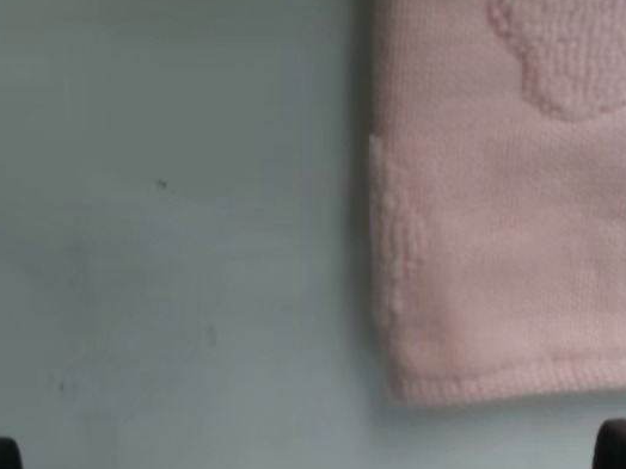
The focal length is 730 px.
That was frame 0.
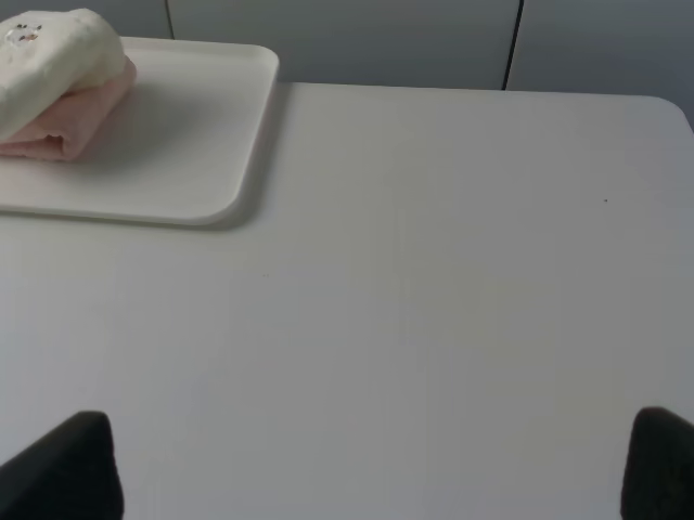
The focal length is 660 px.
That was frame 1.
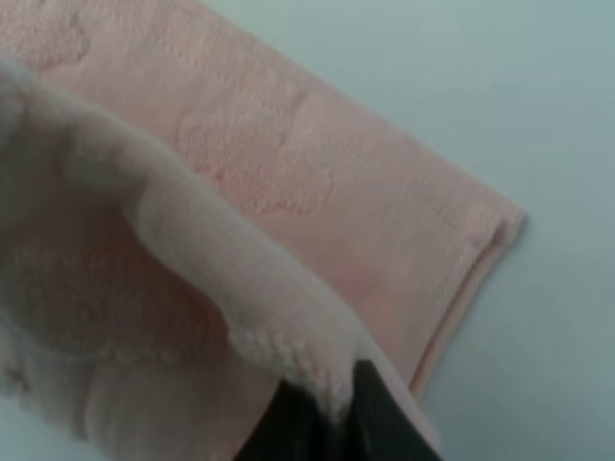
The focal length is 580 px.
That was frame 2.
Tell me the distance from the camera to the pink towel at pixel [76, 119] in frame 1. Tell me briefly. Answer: Close to 520mm.
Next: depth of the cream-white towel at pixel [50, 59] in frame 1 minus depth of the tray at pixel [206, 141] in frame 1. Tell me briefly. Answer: Close to -88mm.
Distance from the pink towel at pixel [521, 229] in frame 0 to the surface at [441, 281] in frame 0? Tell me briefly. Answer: Best guess: 17mm.
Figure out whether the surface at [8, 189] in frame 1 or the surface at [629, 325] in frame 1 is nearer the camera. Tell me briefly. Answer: The surface at [629, 325] in frame 1 is in front.
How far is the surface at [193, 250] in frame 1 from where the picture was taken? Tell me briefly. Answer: The camera is 485mm from the surface at [193, 250] in frame 1.
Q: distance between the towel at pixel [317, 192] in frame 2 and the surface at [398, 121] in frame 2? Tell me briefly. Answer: I get 37mm.
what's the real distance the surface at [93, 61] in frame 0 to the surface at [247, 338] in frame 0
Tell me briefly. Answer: Roughly 63mm in a straight line.
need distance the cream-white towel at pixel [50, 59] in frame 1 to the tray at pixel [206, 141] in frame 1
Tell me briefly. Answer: Somewhere around 136mm.
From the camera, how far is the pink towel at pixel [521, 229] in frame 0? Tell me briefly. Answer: Approximately 135mm.
